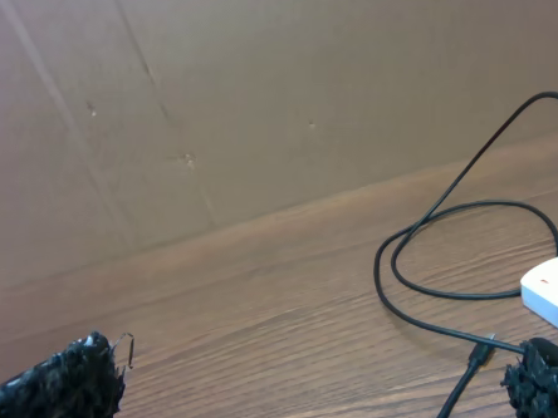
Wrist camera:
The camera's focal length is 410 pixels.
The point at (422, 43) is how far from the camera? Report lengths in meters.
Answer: Approximately 0.541 meters
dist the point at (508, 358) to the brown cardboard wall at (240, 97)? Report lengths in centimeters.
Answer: Approximately 46.4 centimeters
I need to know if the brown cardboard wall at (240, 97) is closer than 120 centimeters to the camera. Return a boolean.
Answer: True
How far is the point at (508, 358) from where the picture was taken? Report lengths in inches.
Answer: Approximately 10.9 inches
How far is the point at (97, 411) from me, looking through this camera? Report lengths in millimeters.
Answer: Approximately 89 millimeters
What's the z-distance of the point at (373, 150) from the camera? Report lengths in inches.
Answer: Approximately 23.9 inches
